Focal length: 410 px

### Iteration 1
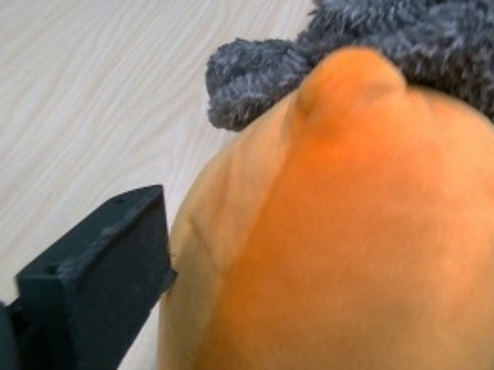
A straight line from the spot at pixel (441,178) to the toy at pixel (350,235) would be 2.2 cm long.
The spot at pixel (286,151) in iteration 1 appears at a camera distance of 9.3 cm.

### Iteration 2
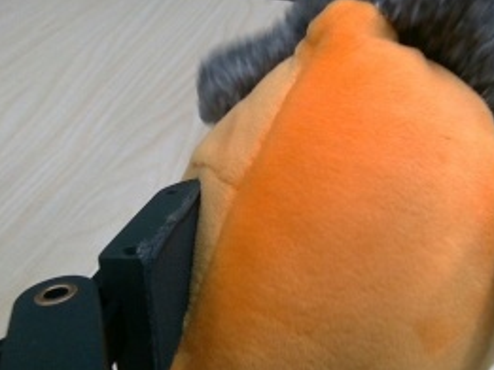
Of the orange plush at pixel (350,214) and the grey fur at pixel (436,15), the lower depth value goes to the orange plush.
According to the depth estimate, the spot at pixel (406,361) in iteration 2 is 7.1 cm from the camera.
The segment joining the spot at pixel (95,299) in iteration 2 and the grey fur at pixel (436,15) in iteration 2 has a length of 9.9 cm.
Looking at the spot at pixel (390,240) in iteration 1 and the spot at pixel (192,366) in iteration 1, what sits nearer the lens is the spot at pixel (390,240) in iteration 1.
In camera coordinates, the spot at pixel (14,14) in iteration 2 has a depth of 44.5 cm.
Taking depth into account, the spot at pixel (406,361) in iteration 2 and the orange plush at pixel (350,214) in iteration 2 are 2.8 cm apart.
